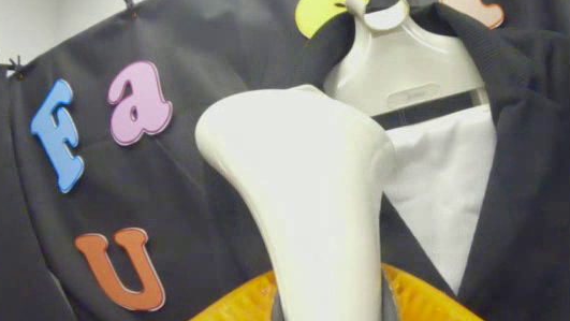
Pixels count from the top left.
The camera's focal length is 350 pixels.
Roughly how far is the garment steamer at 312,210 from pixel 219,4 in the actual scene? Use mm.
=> Around 806 millimeters.
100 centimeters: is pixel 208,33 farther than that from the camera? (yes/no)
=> No.
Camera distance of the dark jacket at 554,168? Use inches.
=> Around 7.8 inches.
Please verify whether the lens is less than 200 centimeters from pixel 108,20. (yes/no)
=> Yes.
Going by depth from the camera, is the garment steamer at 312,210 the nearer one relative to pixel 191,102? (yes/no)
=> Yes.
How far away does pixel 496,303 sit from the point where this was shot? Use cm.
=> Around 20.2 centimeters.
